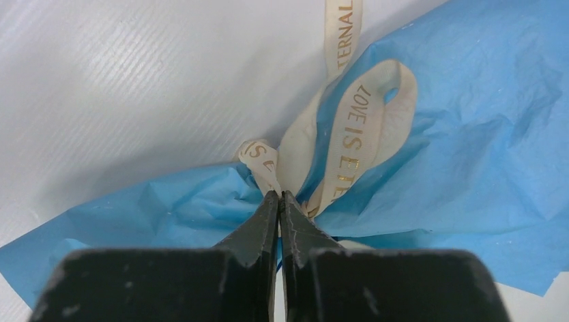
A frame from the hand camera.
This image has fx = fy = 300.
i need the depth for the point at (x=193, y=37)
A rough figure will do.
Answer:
18 cm.
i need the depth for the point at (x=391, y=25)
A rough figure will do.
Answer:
21 cm.
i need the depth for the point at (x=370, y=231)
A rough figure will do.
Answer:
17 cm.
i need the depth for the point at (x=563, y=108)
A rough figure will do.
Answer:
17 cm.
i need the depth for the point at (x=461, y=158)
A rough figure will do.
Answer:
18 cm.
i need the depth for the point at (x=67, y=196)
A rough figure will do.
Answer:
18 cm.
